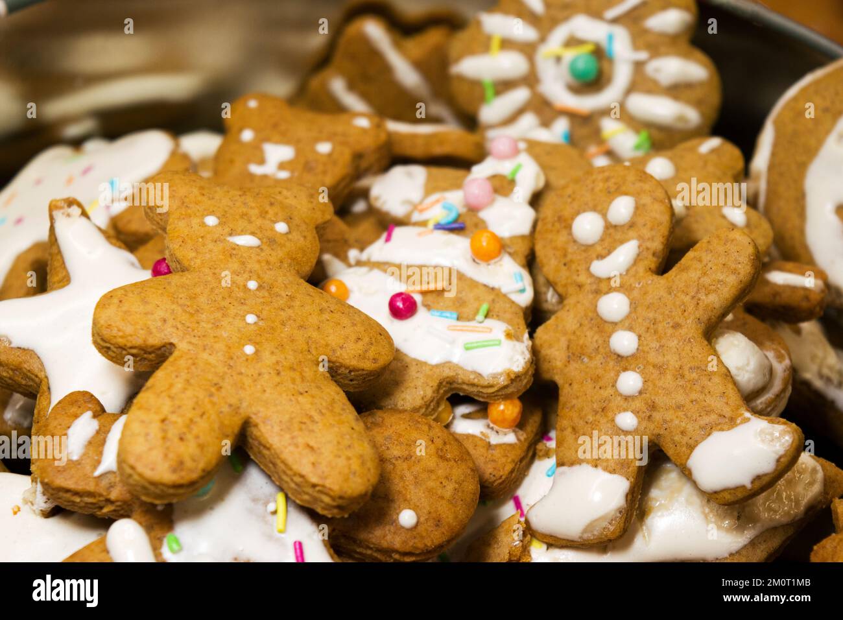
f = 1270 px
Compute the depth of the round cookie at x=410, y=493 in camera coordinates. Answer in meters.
0.264 meters.

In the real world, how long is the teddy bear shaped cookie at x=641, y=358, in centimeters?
7.8 centimeters.

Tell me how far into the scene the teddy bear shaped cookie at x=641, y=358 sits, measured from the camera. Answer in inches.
10.7 inches.

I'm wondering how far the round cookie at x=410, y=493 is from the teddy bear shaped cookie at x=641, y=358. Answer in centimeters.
5.7 centimeters.

